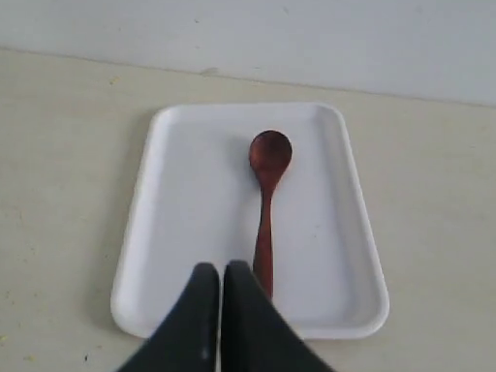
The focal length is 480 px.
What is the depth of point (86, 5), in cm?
54.7
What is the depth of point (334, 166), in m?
0.456
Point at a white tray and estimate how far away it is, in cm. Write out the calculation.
Pixel: (188, 227)
Opposite edges: (128, 220), (368, 220)
Size in the image = 368 - 128 = 240 px
Actual size ≈ 20.1 cm
Depth = focal length · actual size / size in the image = 480 · 20.1 / 240 = 40.2 cm
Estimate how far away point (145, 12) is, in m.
0.533
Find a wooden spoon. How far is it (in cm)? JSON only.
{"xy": [264, 219], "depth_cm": 40.3}
